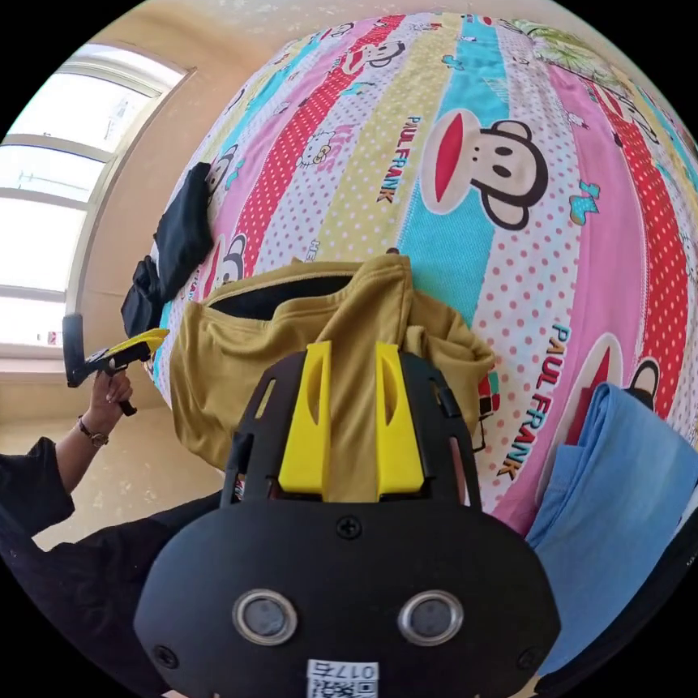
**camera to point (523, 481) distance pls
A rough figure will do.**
18 cm

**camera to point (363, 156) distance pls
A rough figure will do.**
28 cm

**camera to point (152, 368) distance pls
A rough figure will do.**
54 cm

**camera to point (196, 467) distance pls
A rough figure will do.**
107 cm

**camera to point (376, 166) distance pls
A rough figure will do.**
27 cm

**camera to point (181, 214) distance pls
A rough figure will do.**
43 cm

